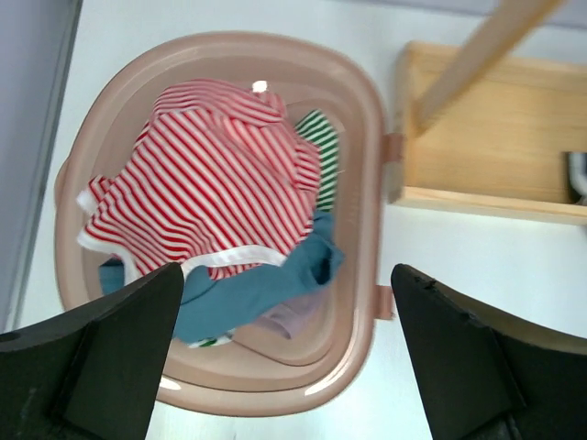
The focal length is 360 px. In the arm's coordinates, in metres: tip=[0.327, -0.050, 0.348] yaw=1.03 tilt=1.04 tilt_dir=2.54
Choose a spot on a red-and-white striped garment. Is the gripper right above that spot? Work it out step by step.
Red-and-white striped garment: at (215, 192)
Where the gripper would land: (269, 279)
Error right in the image ≈ -0.055 m
Error up in the image ≈ 0.079 m
Image right, in the arm's axes = (cos(yaw), sin(yaw)) = (cos(1.03), sin(1.03)) = (0.515, 0.857)
Image up, in the arm's axes = (-sin(yaw), cos(yaw)) = (-0.857, 0.515)
Move = error right × image right + error up × image up = -0.055 × (0.515, 0.857) + 0.079 × (-0.857, 0.515) = (-0.096, -0.006) m
New position = tip + move = (0.327, -0.050) + (-0.096, -0.006) = (0.231, -0.056) m
Length of the move = √((-0.096)² + (-0.006)²) = 0.096 m
Lined up (within 0.02 m)? 0.096 ≥ 0.02, so no
